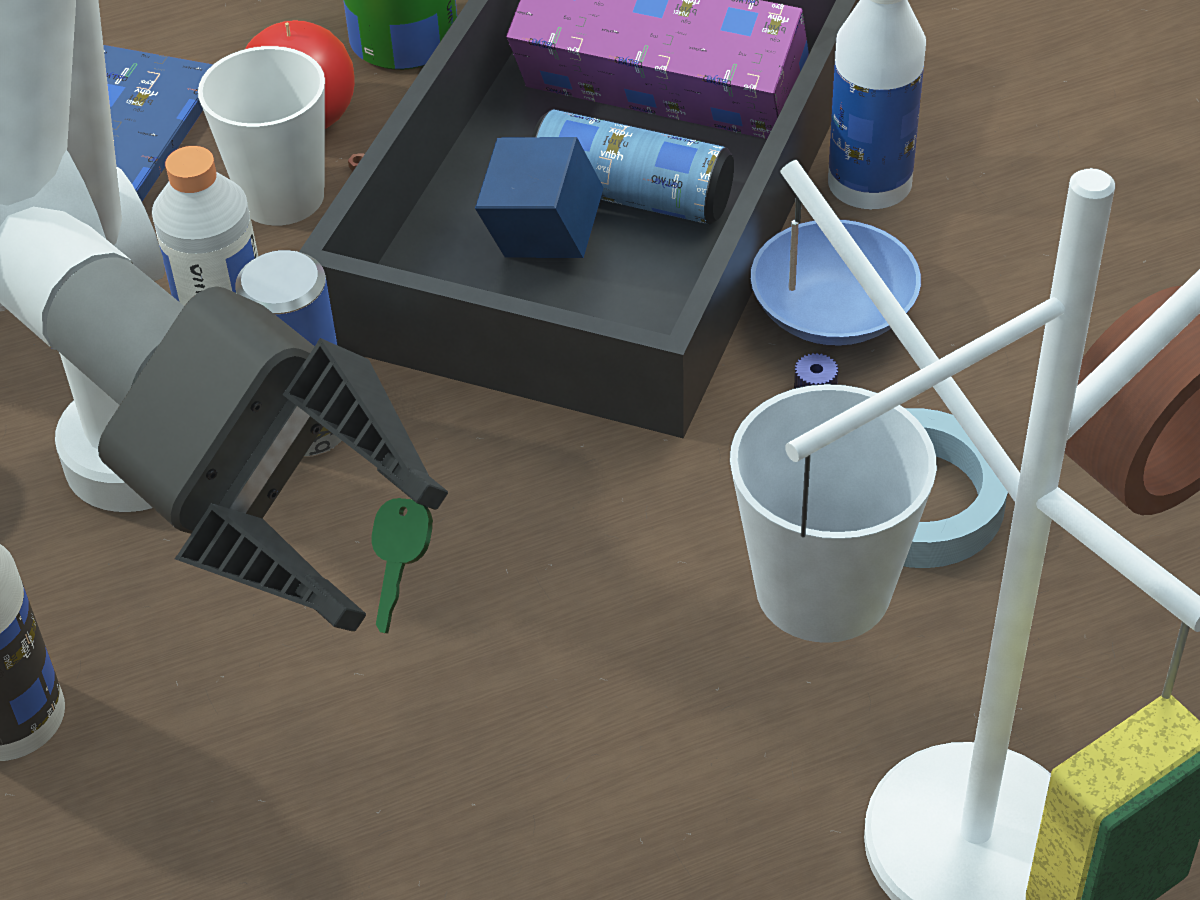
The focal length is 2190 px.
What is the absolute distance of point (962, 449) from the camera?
1334 millimetres

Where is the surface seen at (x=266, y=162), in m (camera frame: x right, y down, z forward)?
(-0.223, -0.192, 1.461)

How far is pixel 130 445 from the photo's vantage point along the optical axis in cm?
92.0

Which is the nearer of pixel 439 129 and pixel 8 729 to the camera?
pixel 8 729

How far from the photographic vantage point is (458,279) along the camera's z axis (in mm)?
1468

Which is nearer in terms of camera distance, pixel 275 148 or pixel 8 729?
pixel 8 729

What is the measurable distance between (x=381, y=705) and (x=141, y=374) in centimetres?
36.9

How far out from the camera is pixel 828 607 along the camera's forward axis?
892mm

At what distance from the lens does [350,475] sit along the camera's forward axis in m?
1.36

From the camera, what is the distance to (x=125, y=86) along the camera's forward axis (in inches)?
63.00

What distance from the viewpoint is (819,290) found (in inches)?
57.05

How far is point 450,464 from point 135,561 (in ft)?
0.66

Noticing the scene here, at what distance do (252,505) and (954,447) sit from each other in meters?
0.54

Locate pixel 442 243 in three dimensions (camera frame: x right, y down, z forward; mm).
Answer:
(-107, -141, 1493)

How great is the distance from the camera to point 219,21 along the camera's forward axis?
5.482ft

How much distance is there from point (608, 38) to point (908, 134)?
222 mm

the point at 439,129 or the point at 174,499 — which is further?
the point at 439,129
